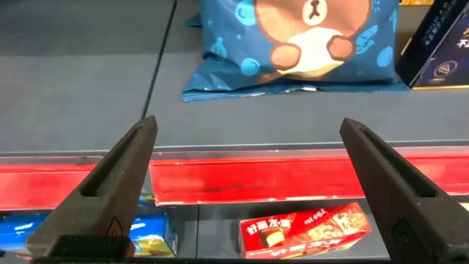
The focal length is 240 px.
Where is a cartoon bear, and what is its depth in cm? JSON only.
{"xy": [311, 28], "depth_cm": 17.9}
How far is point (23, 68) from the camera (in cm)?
25.8
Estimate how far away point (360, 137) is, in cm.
10.6
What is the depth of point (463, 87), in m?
0.230
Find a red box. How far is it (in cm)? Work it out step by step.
Pixel: (316, 231)
Opposite edges: (240, 243), (369, 223)
Size in pixels = sqrt((369 - 240)**2 + (243 - 223)**2) = 131 px
Actual size ~ 24.9 cm
Distance from the camera = focal length * actual size / size in pixels = 240 * 24.9 / 131 = 45.6 cm
